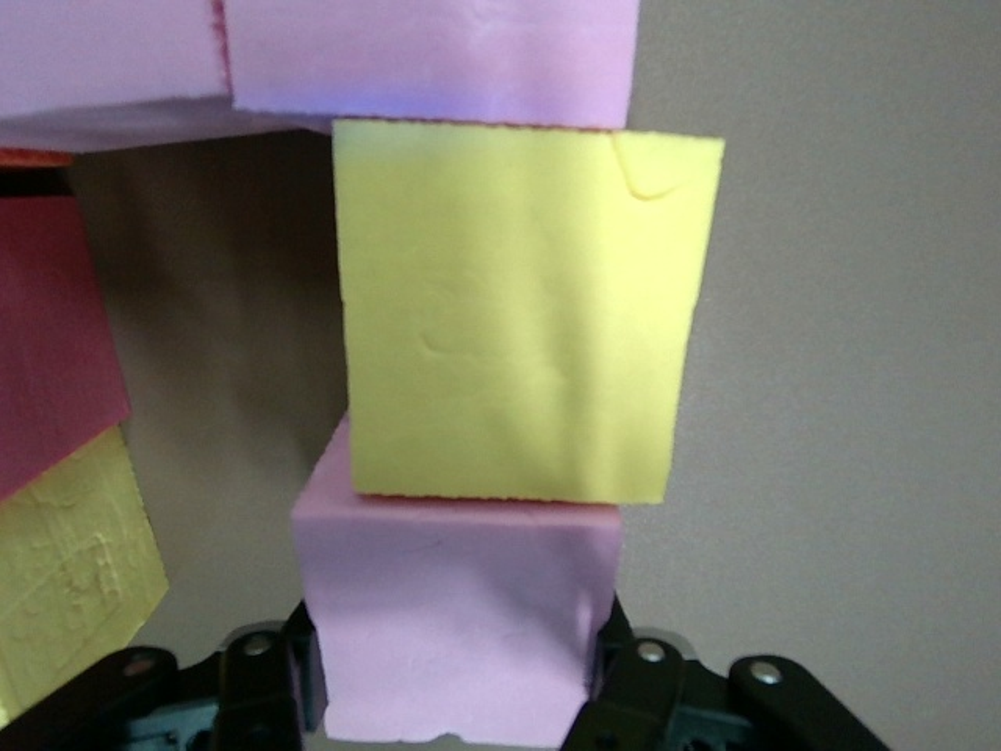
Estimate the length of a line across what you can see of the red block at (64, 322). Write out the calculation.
Physical size ≈ 6.3 cm
Edges: (64, 194), (64, 457)
Size in pixels = 457 − 194 = 263 px
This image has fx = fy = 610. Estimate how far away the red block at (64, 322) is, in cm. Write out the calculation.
Depth = focal length × physical size / size in pixels = 610 × 6.3 / 263 = 14.6 cm
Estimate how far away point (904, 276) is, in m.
0.155
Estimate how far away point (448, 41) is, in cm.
8.4
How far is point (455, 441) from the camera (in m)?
0.103
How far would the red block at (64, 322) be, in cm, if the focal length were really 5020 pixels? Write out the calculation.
Depth = focal length × physical size / size in pixels = 5020 × 6.3 / 263 = 120.3 cm
